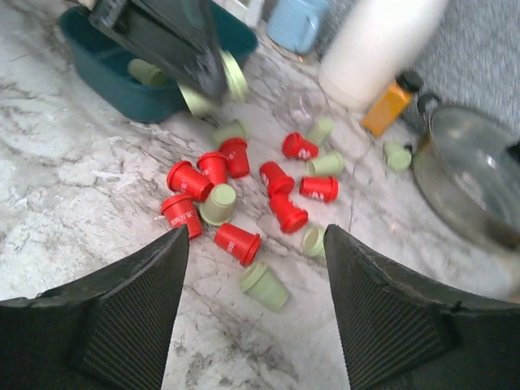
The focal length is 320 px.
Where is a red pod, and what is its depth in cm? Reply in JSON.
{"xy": [277, 180], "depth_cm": 37.2}
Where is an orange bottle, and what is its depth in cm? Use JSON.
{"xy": [398, 97], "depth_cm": 48.8}
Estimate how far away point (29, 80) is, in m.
0.370
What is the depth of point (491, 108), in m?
0.573
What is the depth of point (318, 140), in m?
0.455
